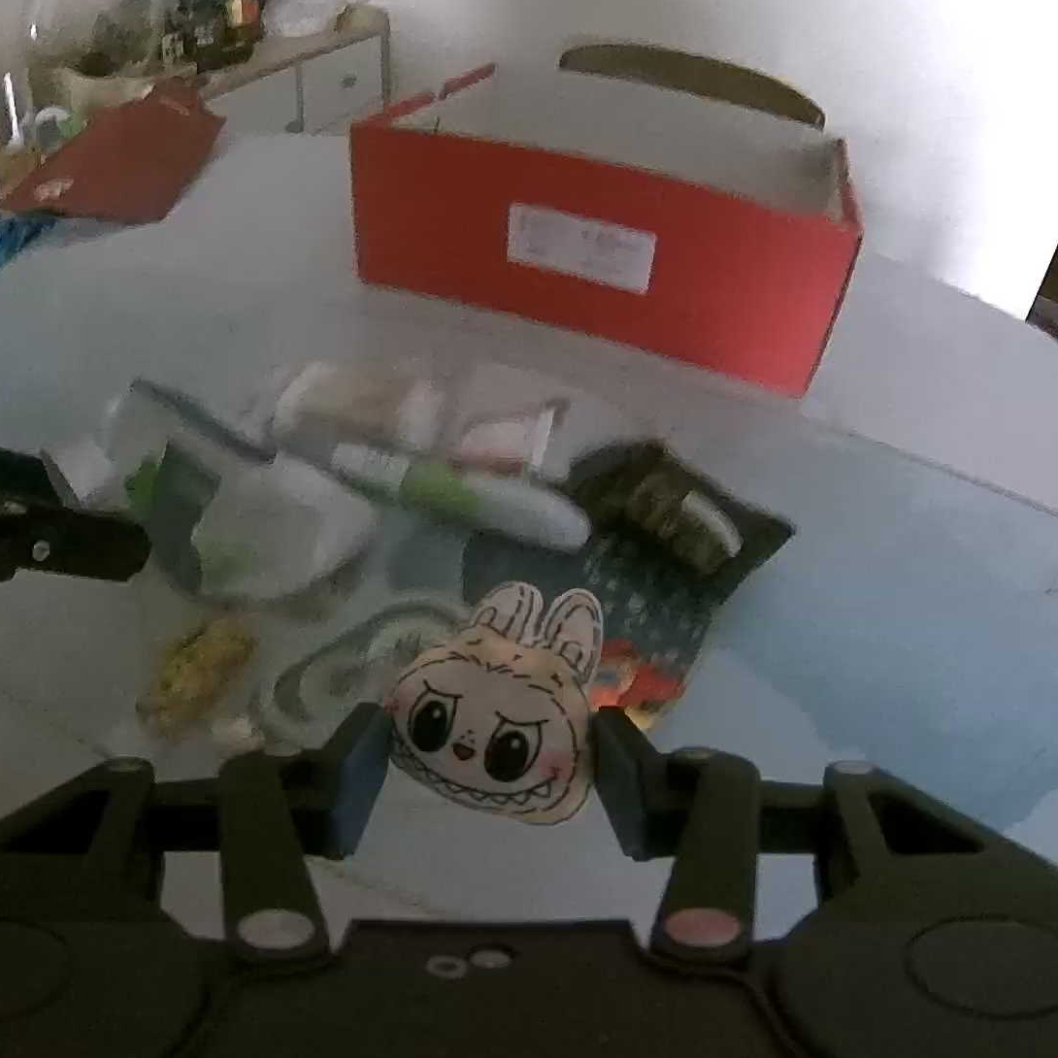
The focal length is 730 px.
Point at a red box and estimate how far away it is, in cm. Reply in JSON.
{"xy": [677, 224], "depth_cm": 32.4}
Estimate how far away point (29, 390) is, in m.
0.362
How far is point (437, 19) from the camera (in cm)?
104.8
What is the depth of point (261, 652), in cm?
25.5
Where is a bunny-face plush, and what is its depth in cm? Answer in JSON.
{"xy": [488, 710], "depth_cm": 14.0}
